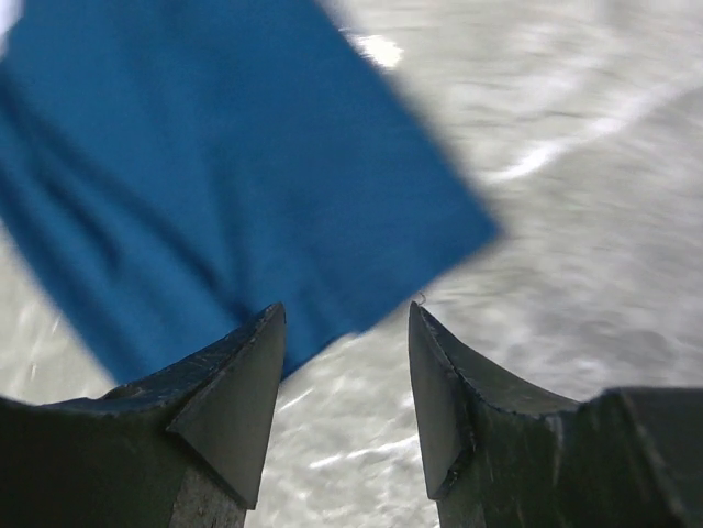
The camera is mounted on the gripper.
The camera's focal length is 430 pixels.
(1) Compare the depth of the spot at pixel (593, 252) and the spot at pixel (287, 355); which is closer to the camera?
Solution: spot at pixel (593, 252)
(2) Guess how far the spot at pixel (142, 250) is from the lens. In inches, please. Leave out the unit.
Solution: 10.5
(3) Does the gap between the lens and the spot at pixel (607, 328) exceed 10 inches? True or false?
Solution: False
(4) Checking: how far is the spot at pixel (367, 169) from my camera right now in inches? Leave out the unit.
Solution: 8.2
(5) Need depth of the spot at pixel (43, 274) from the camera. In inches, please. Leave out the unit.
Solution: 11.6
